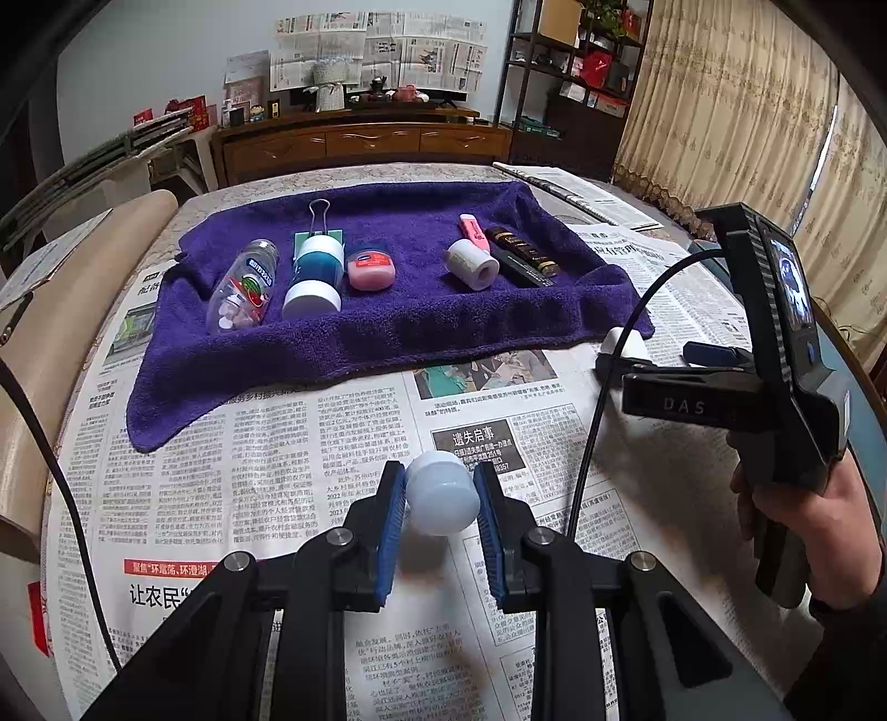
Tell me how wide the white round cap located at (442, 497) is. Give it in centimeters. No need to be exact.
around 2 cm
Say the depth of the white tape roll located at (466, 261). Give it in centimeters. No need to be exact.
around 23 cm
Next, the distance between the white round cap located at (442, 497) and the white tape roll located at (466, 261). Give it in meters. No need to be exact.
around 0.18 m
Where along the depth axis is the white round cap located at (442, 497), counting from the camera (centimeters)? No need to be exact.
around 10 cm
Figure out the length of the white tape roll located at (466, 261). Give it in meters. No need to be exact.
around 0.04 m
